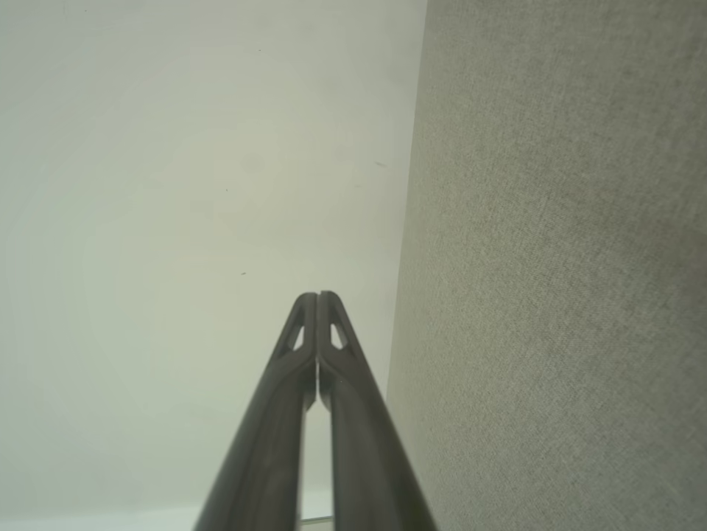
**Depth reading at point (691, 503), in millimeters?**
I'd estimate 117 millimeters.

**Need to know how much deeper point (185, 18) is than point (660, 506). (Unit: millimeters)**
Just about 313 millimeters.

**How far is point (68, 175) from me, looking through this camera, in millimeters?**
Around 469 millimeters.

**Tell me the distance between the camera and point (581, 231). (Unit: millimeters)**
It's roughly 165 millimeters from the lens.

**Point (457, 296) is how far from the camera, in millimeters?**
Maybe 293 millimeters.

